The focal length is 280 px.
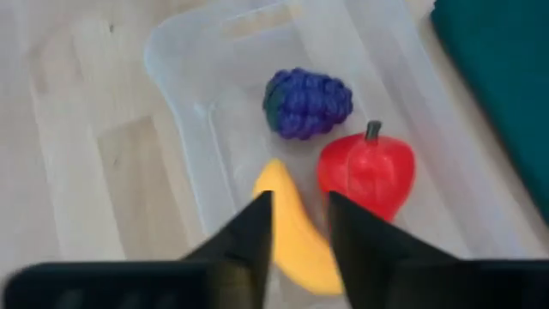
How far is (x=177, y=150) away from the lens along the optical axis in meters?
0.219

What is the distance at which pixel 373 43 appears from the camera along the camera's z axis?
227 mm

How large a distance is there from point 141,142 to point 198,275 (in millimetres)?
214

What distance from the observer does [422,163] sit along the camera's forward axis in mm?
204

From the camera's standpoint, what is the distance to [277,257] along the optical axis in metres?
0.167

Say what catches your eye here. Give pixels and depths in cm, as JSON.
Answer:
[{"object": "red apple", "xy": [367, 172], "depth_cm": 15.2}, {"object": "yellow banana", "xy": [295, 240], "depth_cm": 16.6}]

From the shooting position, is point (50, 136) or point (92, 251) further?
point (50, 136)

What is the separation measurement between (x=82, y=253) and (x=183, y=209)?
8.3 centimetres

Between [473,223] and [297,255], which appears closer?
[297,255]

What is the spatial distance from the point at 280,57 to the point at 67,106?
0.608 ft

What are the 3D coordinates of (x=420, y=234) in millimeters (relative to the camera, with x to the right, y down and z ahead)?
(101, 54, 194)

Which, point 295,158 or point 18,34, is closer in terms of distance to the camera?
point 295,158

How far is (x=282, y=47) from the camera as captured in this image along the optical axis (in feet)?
0.762

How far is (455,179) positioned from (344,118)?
9.6 cm

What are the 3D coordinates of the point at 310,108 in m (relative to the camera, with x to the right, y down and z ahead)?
(0.020, -0.030, 0.171)

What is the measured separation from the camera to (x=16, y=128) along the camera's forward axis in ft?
0.763

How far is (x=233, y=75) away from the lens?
0.753 feet

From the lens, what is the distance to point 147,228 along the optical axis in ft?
0.681
